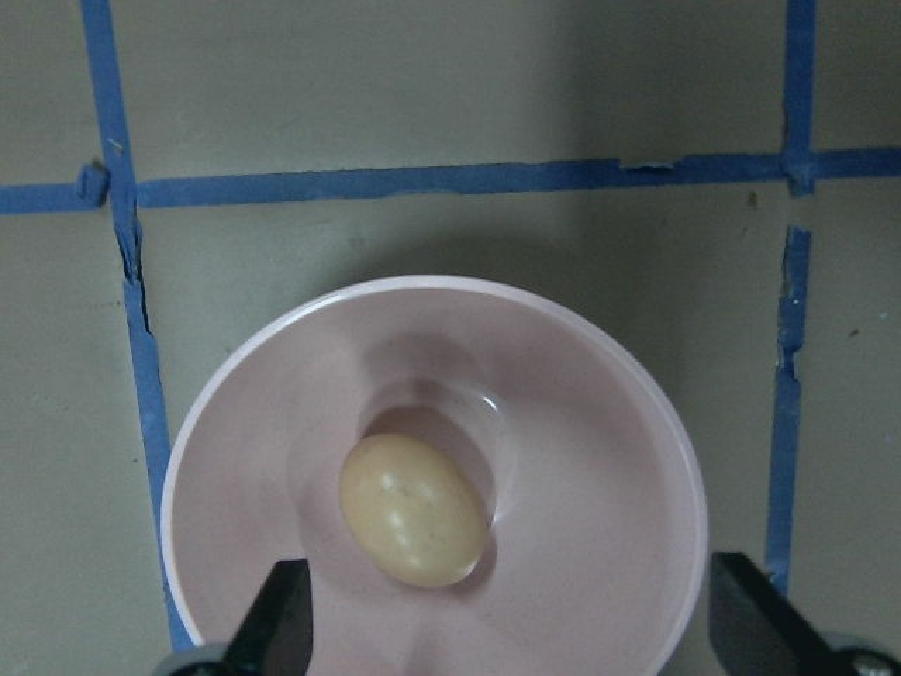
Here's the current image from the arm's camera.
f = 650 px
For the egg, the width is 0.06 m.
